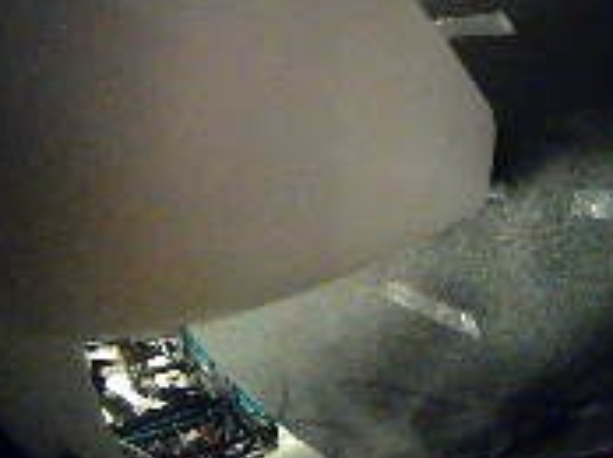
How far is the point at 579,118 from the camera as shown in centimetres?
6.0

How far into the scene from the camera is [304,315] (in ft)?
0.611

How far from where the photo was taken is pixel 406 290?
0.428ft

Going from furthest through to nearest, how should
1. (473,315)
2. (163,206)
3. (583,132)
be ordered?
(473,315) > (583,132) > (163,206)

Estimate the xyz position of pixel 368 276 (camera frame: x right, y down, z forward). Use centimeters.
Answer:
(3.1, 2.6, 14.4)

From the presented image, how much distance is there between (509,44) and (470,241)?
0.283ft

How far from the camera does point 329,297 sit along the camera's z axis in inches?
6.59

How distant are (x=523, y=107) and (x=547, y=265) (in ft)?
0.216

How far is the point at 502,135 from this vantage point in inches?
3.25

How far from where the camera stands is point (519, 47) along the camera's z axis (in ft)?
0.214

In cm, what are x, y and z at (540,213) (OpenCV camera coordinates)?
(8.8, 0.4, 8.1)

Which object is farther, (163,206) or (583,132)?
(583,132)

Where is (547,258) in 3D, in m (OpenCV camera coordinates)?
(0.091, 0.023, 0.084)

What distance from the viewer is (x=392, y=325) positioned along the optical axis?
14.1cm

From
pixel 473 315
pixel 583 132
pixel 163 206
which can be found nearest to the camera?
pixel 163 206

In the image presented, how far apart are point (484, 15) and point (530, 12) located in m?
0.021

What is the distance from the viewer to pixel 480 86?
0.082 metres

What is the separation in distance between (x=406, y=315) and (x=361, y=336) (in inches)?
1.37

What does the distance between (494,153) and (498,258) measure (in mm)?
45

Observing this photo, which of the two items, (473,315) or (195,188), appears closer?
(195,188)

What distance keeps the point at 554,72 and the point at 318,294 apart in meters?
0.169

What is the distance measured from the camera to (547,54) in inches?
2.32
